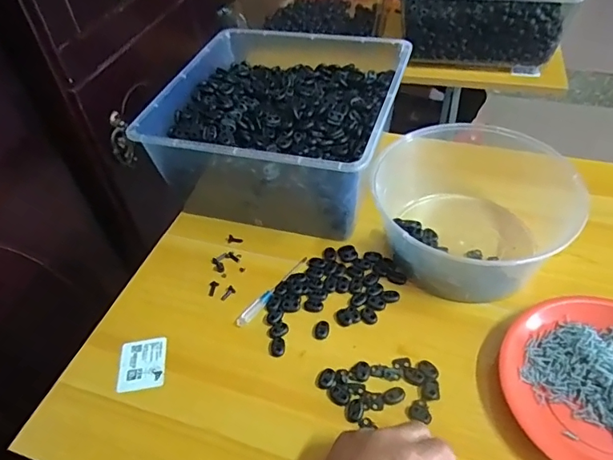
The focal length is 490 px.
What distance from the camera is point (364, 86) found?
69.1cm

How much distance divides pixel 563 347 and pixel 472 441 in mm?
133

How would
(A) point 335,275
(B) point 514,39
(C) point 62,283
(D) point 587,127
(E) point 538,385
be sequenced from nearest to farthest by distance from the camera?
1. (E) point 538,385
2. (A) point 335,275
3. (C) point 62,283
4. (B) point 514,39
5. (D) point 587,127

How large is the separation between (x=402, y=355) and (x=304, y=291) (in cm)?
13.3

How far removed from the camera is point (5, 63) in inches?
22.26

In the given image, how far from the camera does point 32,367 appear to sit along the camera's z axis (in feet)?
2.065

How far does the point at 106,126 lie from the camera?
690 millimetres

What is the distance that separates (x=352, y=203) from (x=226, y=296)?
18.7 cm

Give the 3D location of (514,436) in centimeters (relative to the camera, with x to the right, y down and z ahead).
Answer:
(19.6, 19.5, 46.2)

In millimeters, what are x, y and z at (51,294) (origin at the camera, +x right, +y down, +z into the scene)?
(-334, 85, 644)

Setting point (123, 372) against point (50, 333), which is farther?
point (50, 333)

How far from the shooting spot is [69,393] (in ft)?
1.650

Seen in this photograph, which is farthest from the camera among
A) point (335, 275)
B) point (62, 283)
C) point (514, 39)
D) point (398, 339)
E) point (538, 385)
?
point (514, 39)

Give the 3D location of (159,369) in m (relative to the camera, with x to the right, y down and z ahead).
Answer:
(-0.158, 0.150, 0.529)

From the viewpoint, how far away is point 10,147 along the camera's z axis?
61.2cm

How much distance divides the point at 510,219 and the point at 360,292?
0.222 metres

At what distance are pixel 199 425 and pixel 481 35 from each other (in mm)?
783

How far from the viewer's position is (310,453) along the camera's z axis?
0.451 metres

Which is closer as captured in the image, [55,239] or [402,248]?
[402,248]

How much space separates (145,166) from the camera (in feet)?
2.483

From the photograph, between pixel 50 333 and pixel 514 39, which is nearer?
pixel 50 333

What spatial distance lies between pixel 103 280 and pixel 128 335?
0.535ft

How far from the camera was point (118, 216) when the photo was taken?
75.9 cm
